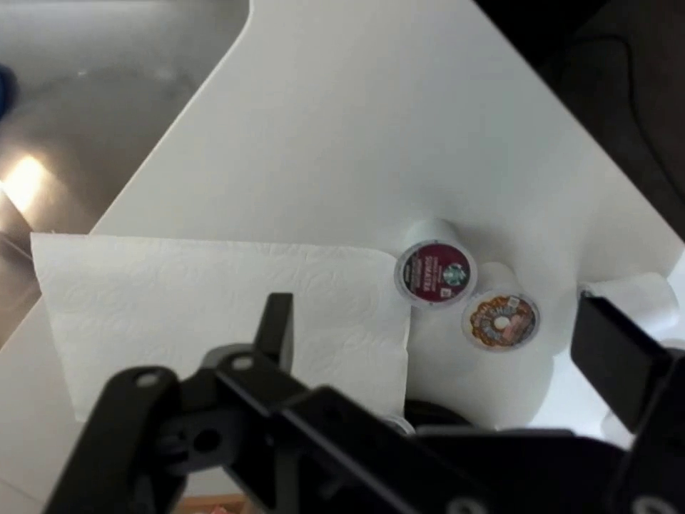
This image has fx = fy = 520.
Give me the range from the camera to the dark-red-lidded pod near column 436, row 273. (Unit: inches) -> 12.4 inches
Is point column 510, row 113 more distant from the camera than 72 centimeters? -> no
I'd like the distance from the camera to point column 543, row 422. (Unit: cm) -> 41.8 centimeters
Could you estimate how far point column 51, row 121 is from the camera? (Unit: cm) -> 50.9 centimeters
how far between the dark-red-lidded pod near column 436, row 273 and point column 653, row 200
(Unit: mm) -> 1056 millimeters
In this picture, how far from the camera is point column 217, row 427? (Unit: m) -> 0.113 meters
